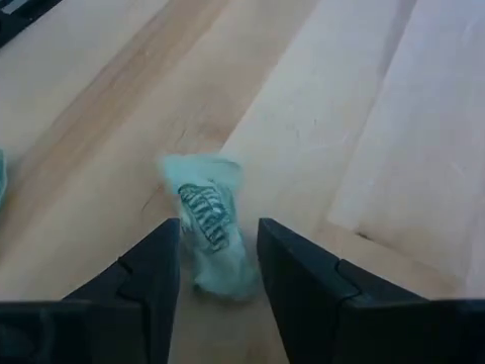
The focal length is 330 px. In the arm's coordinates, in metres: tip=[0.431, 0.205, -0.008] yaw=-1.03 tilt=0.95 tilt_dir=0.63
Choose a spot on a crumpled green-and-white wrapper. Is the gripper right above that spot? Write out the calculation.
Crumpled green-and-white wrapper: at (212, 228)
Spot straight below the gripper: (226, 236)
Offset right in the image ≈ -0.004 m
Offset up in the image ≈ 0.001 m
Image right, in the arm's axes = (cos(yaw), sin(yaw)) = (cos(-1.03), sin(-1.03)) = (0.515, -0.857)
Image up, in the arm's axes = (-sin(yaw), cos(yaw)) = (0.857, 0.515)
Move = offset right × image right + offset up × image up = -0.004 × (0.515, -0.857) + 0.001 × (0.857, 0.515) = (-0.001, 0.004) m
Target = tip + move = (0.431, 0.205) + (-0.001, 0.004) = (0.430, 0.209) m
Distance to move = √((-0.001)² + 0.004²) = 0.004 m
Lined up (within 0.02 m)? 0.004 < 0.02, so yes
